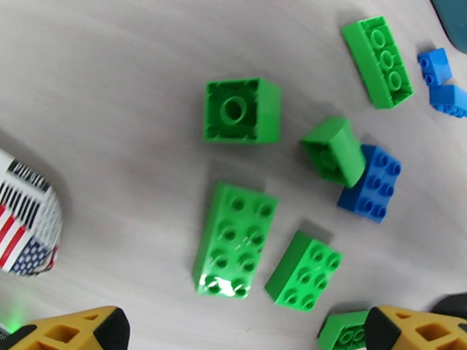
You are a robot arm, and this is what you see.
If the tipped green brick at pixel (332, 151) and the white printed pouch at pixel (6, 210) swapped places, would the tipped green brick at pixel (332, 151) look smaller to the camera afterward?
No.
If a scanner read the photo column by column starting from the right, which would it reach first: the upturned green square at pixel (241, 111) or the blue brick at pixel (370, 183)?
The blue brick.
If the white printed pouch at pixel (6, 210) gets towed away from the middle of the image, which side goes last, right or left?
Right.
Making a two-panel strip of the blue brick at pixel (370, 183) and the large green brick at pixel (234, 240) arranged as they are in the photo, which panel goes on the right, the blue brick at pixel (370, 183) or the large green brick at pixel (234, 240)?
The blue brick.
For a time-of-flight sensor at the lens, would the white printed pouch at pixel (6, 210) or the tipped green brick at pixel (332, 151) return its echo later? Answer the white printed pouch at pixel (6, 210) or the tipped green brick at pixel (332, 151).
The tipped green brick.
Tap the upturned green square at pixel (241, 111) on its right side, camera view. Does the upturned green square at pixel (241, 111) end up closer or farther, relative to the tipped green brick at pixel (332, 151)?
Farther.
